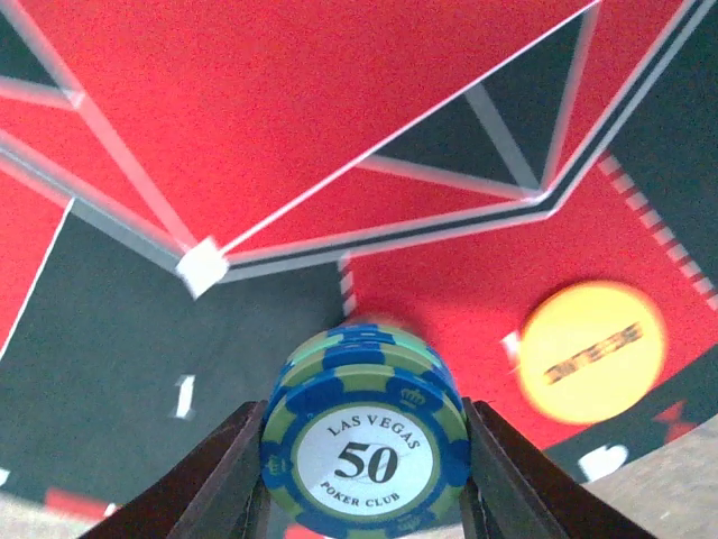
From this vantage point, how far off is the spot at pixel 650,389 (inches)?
Roughly 6.0 inches
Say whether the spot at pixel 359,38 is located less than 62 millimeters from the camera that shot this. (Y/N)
N
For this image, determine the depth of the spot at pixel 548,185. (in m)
Roughly 0.140 meters
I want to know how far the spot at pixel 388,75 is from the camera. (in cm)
Roughly 13.2 centimeters
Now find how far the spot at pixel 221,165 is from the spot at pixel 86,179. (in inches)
Roughly 1.7 inches
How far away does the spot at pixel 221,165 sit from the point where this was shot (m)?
Roughly 0.135 meters
